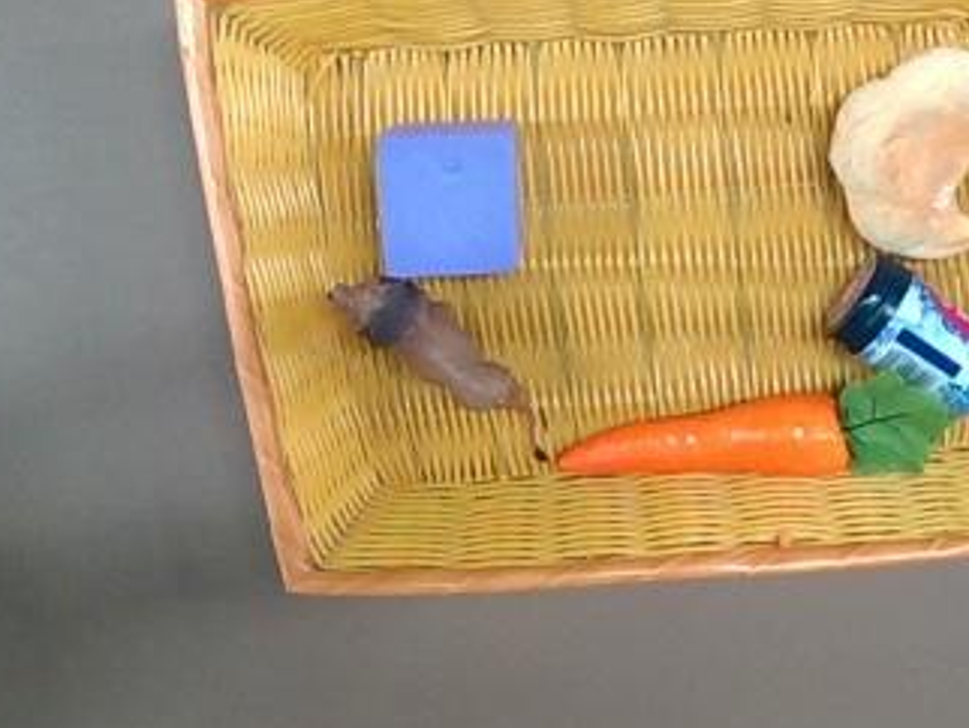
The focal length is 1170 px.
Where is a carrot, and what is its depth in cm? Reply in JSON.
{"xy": [804, 437], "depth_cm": 55.4}
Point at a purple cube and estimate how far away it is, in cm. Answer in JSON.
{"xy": [443, 175], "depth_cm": 50.8}
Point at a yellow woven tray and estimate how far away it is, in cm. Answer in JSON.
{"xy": [672, 70], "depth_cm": 55.0}
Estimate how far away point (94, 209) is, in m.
0.572
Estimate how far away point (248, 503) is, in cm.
60.3
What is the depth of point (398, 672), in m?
0.621
